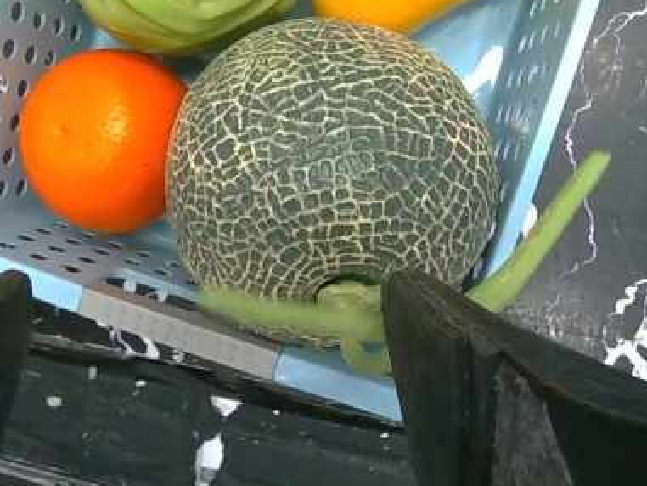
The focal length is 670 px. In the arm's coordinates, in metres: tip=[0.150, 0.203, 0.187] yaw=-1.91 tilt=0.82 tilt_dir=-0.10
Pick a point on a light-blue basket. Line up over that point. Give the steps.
Light-blue basket: pixel (513, 45)
Going straight down, the gripper lands at: (261, 246)
Error right in the picture ≈ 0.090 m
Error up in the picture ≈ 0.076 m
Picture right, in the arm's axes = (cos(yaw), sin(yaw)) = (cos(-1.91), sin(-1.91)) = (-0.333, -0.943)
Picture up, in the arm's axes = (-sin(yaw), cos(yaw)) = (0.943, -0.333)
Move = error right · picture right + error up · picture up = 0.090 · (-0.333, -0.943) + 0.076 · (0.943, -0.333) = (0.042, -0.110) m
Target = tip + move = (0.150, 0.203) + (0.042, -0.110) = (0.192, 0.093) m
Distance to move = √(0.042² + (-0.110)²) = 0.118 m
Lined up before the move (within 0.02 m)? 0.118 ≥ 0.02, so no
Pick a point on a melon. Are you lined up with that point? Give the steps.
Melon: pixel (333, 163)
Going straight down, the gripper lands at: (261, 246)
Error right in the picture ≈ 0.022 m
Error up in the picture ≈ 0.026 m
Picture right, in the arm's axes = (cos(yaw), sin(yaw)) = (cos(-1.91), sin(-1.91)) = (-0.333, -0.943)
Picture up, in the arm's axes = (-sin(yaw), cos(yaw)) = (0.943, -0.333)
Move = error right · picture right + error up · picture up = 0.022 · (-0.333, -0.943) + 0.026 · (0.943, -0.333) = (0.017, -0.029) m
Target = tip + move = (0.150, 0.203) + (0.017, -0.029) = (0.167, 0.174) m
Distance to move = √(0.017² + (-0.029)²) = 0.034 m
Lined up (within 0.02 m)? 0.034 ≥ 0.02, so no
